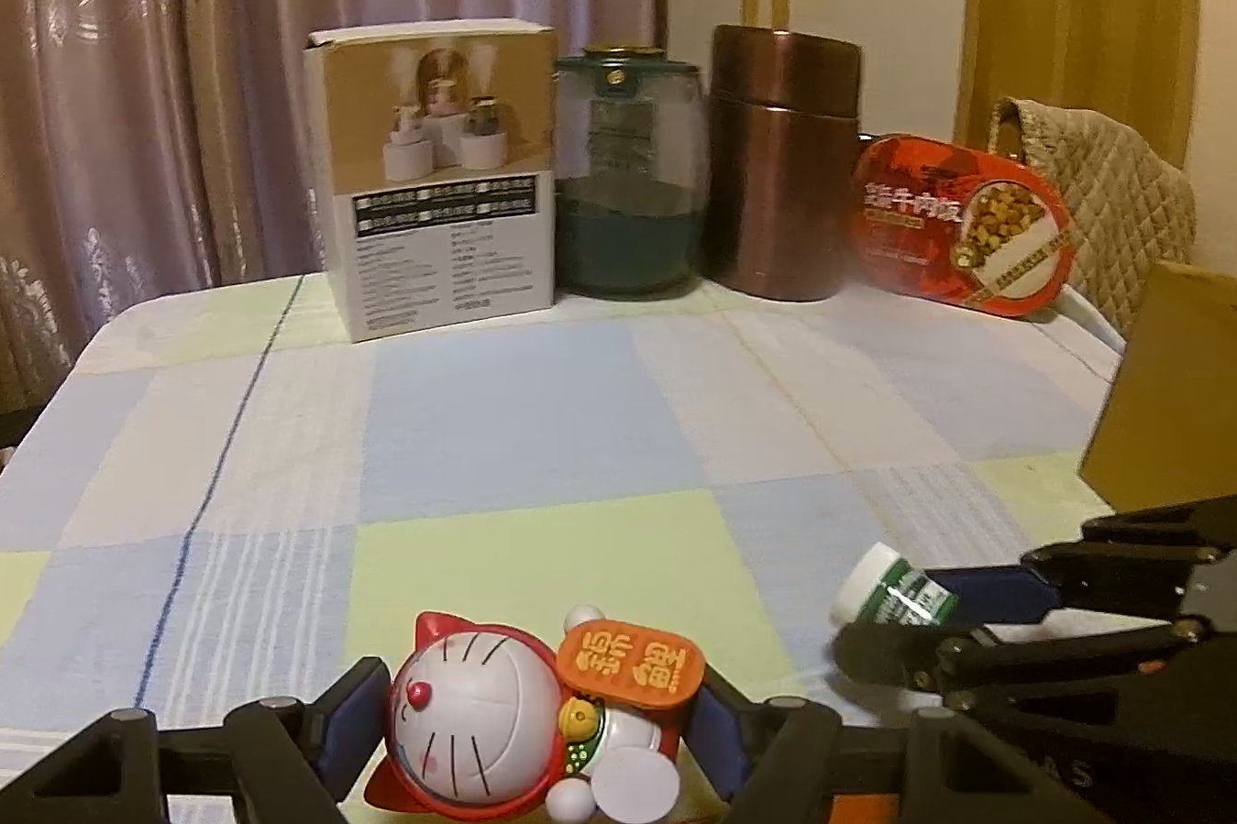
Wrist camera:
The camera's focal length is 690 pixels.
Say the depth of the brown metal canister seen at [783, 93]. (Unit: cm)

36.6 centimeters

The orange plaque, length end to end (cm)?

2.9 centimeters

